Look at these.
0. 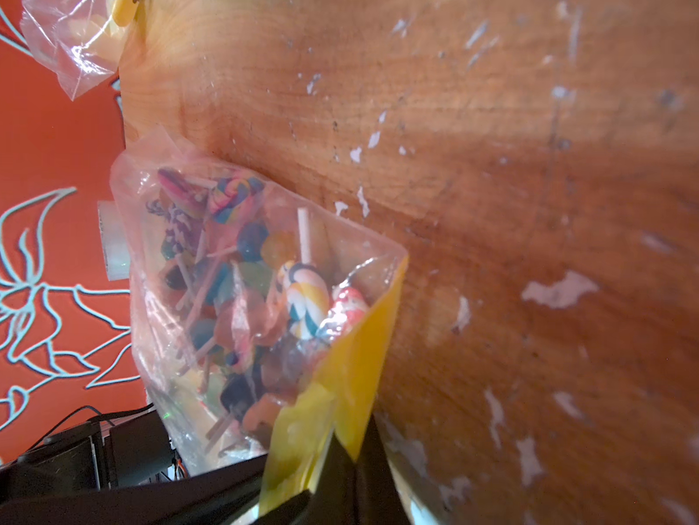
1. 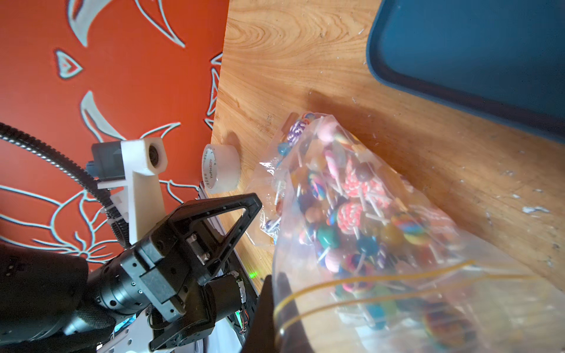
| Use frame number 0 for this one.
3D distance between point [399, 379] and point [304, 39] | 11.1 cm |
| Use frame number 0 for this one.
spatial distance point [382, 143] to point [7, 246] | 64.1 cm |
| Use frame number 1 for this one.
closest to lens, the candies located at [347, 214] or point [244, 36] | the candies located at [347, 214] |
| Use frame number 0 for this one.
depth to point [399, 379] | 8.9 cm |
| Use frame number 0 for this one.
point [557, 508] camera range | 6.0 cm |
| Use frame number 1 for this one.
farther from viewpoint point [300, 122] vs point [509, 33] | point [300, 122] |
